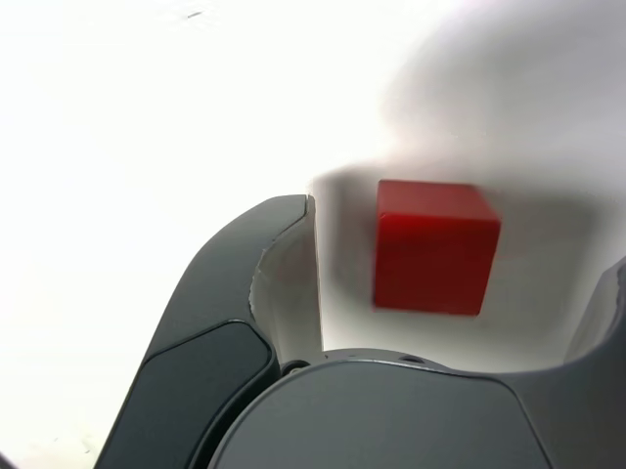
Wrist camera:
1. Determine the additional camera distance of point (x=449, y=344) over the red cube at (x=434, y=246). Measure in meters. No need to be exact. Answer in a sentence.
In this image, point (x=449, y=344) is behind the red cube at (x=434, y=246) by roughly 0.07 meters.
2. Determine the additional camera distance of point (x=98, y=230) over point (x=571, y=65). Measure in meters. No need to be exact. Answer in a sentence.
In this image, point (x=98, y=230) is behind point (x=571, y=65) by roughly 0.07 meters.
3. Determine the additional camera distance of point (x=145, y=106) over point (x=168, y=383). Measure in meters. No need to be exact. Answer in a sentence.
In this image, point (x=145, y=106) is behind point (x=168, y=383) by roughly 0.10 meters.
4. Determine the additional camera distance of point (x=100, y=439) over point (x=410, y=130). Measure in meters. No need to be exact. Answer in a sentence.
In this image, point (x=100, y=439) is behind point (x=410, y=130) by roughly 0.13 meters.
